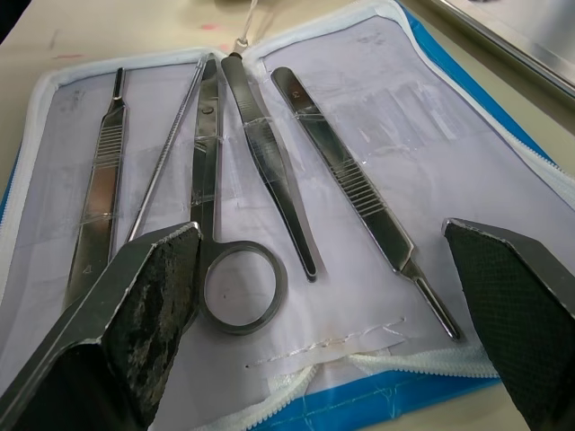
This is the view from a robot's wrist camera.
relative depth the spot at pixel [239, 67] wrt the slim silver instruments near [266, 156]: 0.032 metres
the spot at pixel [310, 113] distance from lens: 0.136 metres
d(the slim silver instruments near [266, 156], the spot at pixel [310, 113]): 0.028 metres
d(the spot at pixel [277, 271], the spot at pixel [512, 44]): 0.149 metres
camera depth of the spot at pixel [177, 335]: 0.082 metres
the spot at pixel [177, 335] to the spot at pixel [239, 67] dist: 0.118 metres
